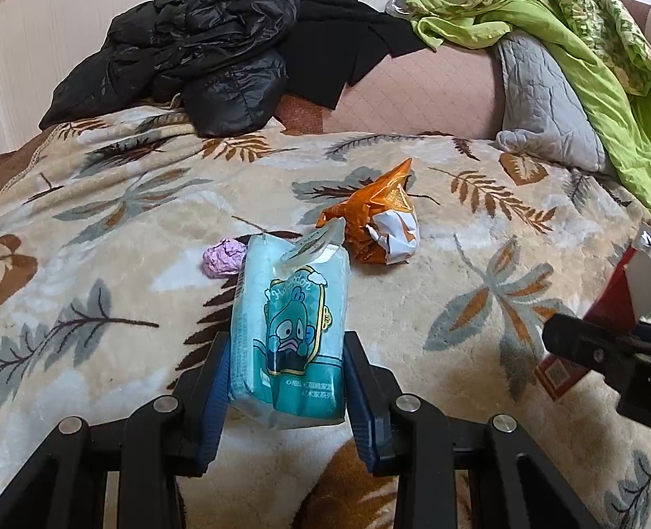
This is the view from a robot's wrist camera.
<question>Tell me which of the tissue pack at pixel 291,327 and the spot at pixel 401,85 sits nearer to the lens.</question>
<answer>tissue pack at pixel 291,327</answer>
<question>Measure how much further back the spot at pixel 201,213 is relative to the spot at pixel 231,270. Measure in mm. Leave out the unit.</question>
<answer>40</answer>
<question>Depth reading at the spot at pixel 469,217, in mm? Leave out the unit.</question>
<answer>317</answer>
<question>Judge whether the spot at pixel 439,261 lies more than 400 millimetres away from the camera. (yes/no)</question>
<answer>no</answer>
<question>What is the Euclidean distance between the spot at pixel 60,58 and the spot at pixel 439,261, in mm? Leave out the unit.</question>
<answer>996</answer>
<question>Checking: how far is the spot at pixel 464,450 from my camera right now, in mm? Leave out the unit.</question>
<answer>68</answer>
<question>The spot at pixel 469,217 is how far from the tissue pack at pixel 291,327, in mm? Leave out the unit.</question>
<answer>271</answer>
